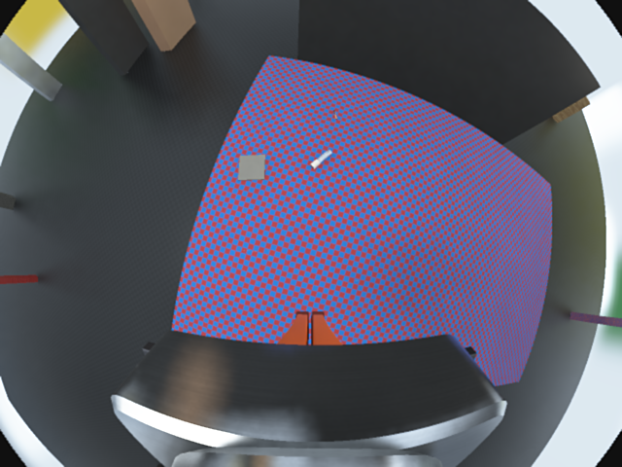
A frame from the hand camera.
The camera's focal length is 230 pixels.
The forward offset of the battery from the gripper's fingertips along the gripper's axis is 293 millimeters.
Relative to the end effector, the tile falls on the left.
The TCP must translate sideways to align with the battery, by 17 millimeters to the right.
